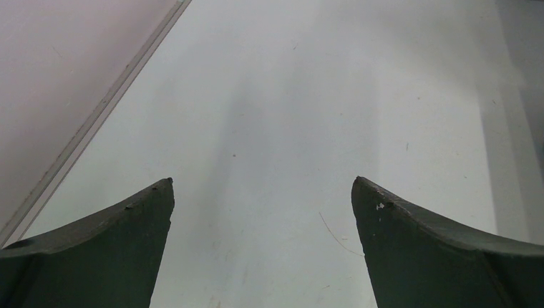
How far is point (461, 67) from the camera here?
34.4 cm

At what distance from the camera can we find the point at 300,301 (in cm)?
21.9

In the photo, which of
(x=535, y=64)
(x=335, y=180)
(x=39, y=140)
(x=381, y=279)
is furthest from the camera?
(x=535, y=64)

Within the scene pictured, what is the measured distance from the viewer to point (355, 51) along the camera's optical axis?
0.36 m

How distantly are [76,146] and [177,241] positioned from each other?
0.632 ft

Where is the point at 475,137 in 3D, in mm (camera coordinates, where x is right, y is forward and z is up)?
(192, 292, 16)

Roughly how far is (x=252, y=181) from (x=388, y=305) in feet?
0.57

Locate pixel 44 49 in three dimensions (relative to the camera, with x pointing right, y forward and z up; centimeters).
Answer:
(-22.8, 29.7, 10.5)

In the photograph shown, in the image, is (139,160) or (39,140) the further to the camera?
(39,140)

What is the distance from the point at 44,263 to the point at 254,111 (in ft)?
0.86

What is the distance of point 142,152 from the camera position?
289 millimetres

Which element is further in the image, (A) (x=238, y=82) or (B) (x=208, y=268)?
(A) (x=238, y=82)

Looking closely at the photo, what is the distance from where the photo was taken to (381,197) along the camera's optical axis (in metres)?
0.12

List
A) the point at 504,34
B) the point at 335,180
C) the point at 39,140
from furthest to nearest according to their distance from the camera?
the point at 504,34
the point at 39,140
the point at 335,180

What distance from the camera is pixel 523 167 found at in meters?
0.27

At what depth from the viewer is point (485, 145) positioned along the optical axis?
288 mm

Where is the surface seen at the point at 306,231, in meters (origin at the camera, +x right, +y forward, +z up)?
(0.027, 0.246, -0.061)

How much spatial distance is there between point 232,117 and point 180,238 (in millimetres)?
127

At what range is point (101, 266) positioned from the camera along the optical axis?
0.08m

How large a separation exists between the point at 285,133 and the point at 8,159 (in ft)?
0.88

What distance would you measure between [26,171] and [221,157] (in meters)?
0.21

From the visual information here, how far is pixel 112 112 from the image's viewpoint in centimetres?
31.7
